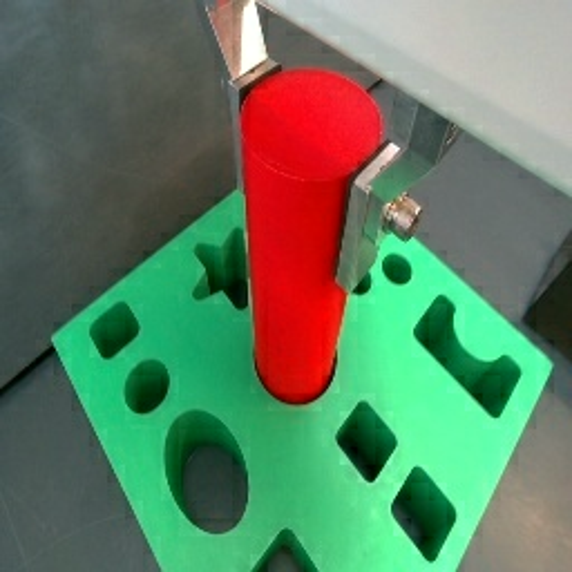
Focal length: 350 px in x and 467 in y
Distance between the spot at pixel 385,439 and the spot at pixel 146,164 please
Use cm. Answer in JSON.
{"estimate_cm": 25.8}
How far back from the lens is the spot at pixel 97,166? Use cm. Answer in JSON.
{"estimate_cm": 28.6}
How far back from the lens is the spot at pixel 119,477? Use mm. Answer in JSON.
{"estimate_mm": 186}
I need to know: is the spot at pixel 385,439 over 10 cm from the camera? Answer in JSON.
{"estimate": true}
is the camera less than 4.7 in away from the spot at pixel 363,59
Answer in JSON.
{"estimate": true}
